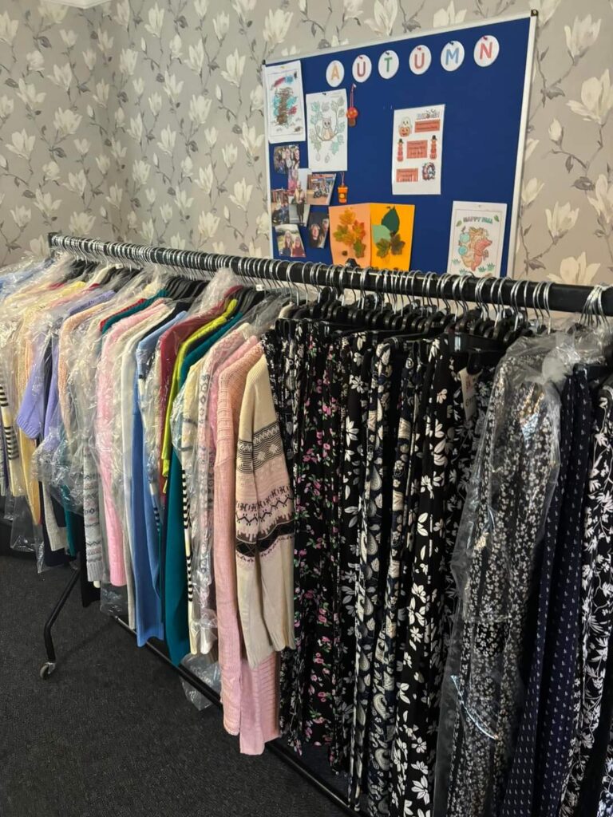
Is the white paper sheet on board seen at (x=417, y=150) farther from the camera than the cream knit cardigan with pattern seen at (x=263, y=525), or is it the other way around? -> I think the white paper sheet on board.
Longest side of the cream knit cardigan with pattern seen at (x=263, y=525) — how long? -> 2.1 ft.
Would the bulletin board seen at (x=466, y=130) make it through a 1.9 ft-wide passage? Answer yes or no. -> No
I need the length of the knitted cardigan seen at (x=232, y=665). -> close to 2.8 ft
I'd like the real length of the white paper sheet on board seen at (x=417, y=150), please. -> My estimate is 0.9 ft.
